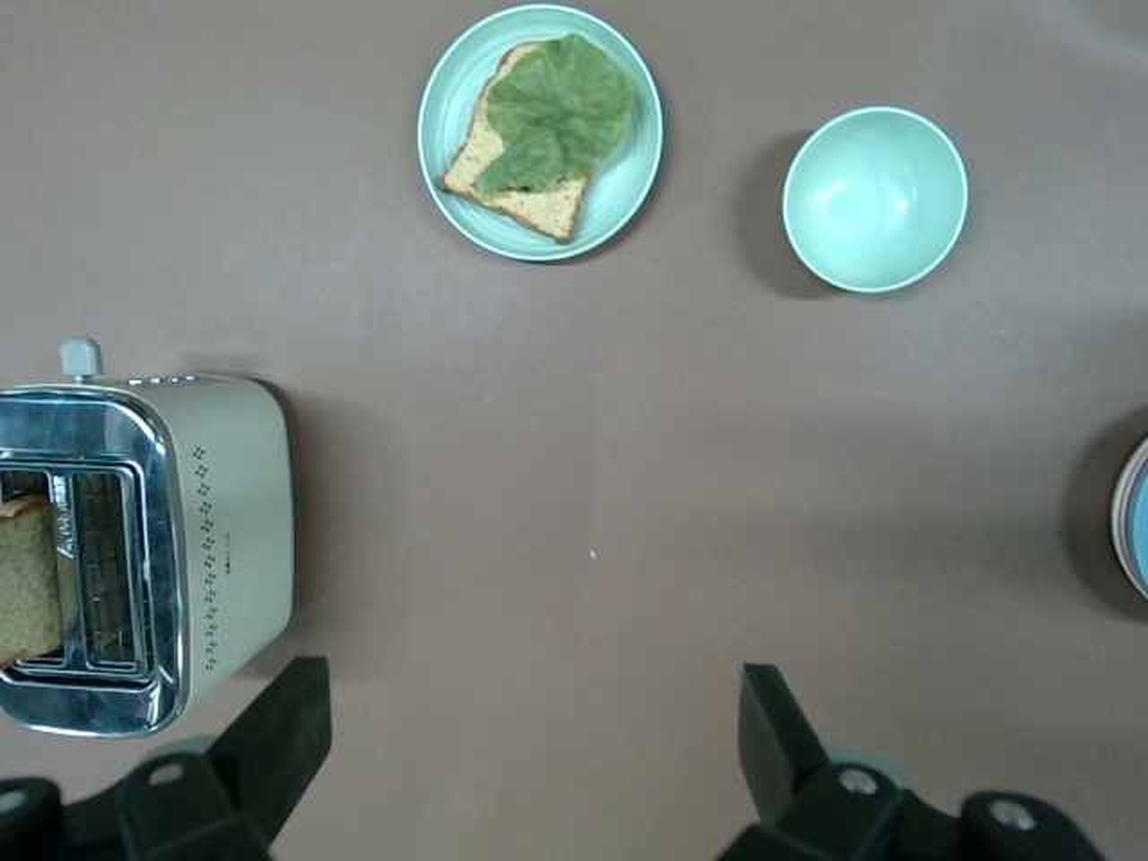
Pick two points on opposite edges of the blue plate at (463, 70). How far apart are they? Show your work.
Physical size ~ 19.8 cm
Edges: (418, 133), (662, 133)
Size in the image = 662 - 418 = 244 px
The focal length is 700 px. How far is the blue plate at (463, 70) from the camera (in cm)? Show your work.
Distance from the camera = focal length * physical size / size in the image = 700 * 19.8 / 244 = 56.8 cm
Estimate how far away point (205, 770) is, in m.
0.11
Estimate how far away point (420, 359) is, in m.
0.61
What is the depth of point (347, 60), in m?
0.58
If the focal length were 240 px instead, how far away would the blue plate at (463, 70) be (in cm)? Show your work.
Distance from the camera = focal length * physical size / size in the image = 240 * 19.8 / 244 = 19.5 cm
